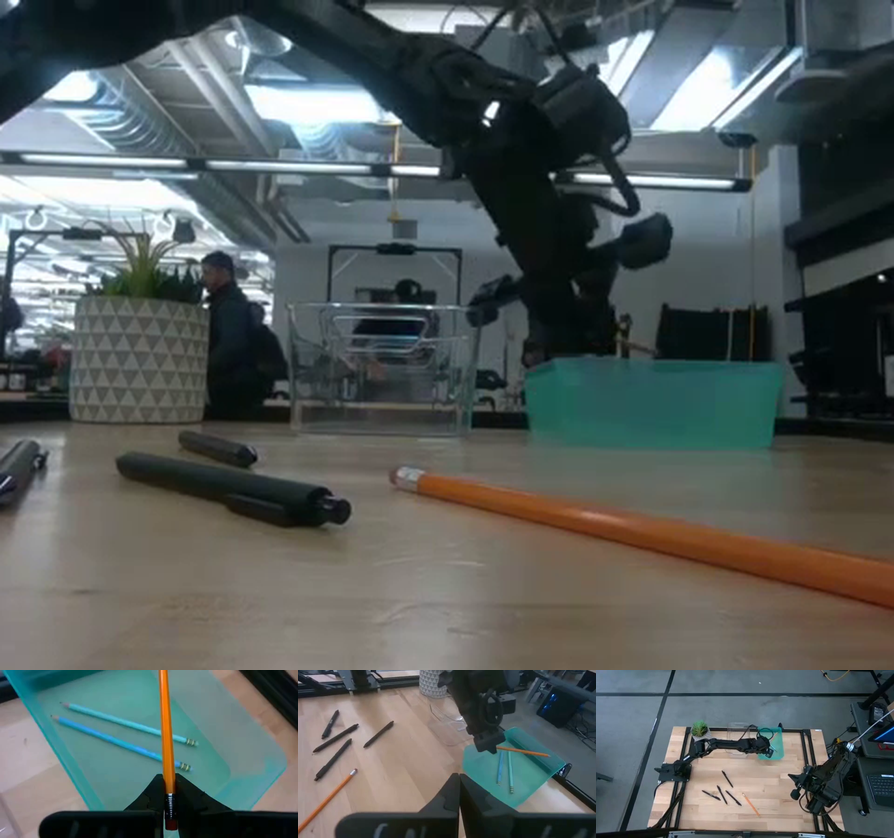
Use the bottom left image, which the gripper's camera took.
> Distance of the orange pencil @ [164, 731] from the lens? Roughly is fine.
10 centimeters
> the point at [238, 694] vs the point at [12, 710], which is further away
the point at [238, 694]
> Is the point at [190, 774] more distant from the camera than 40 centimeters? Write 1 for yes and 0 for no.
0
